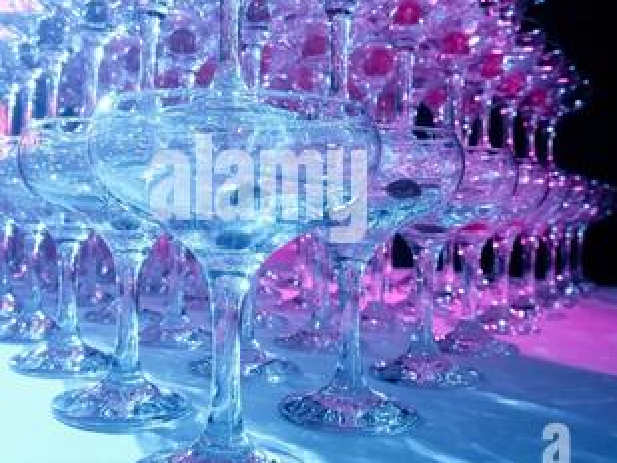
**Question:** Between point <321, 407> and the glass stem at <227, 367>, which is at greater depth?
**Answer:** point <321, 407>

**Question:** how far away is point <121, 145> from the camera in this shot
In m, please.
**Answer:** roughly 0.442 m

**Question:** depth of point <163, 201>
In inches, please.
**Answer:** roughly 17.0 in

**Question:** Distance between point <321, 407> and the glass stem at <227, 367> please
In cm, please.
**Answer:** roughly 11.9 cm

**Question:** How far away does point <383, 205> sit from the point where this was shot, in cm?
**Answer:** roughly 58.2 cm

